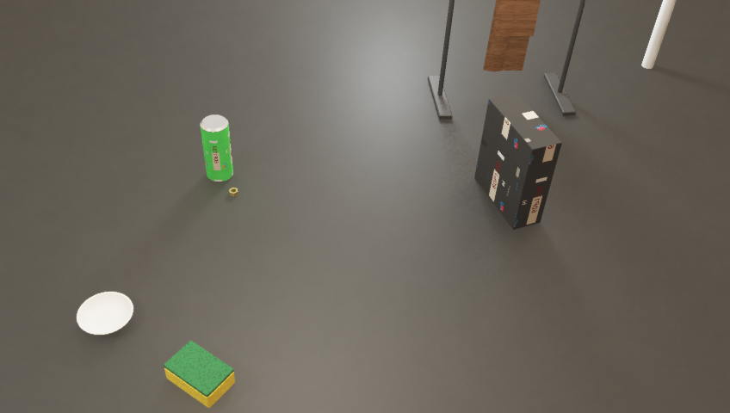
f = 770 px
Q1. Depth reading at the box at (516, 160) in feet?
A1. 5 feet

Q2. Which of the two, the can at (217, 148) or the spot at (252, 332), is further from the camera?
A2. the can at (217, 148)

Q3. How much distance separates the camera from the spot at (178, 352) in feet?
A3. 4 feet

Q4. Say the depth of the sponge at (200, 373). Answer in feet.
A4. 4 feet

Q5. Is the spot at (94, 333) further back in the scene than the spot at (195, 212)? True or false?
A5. false

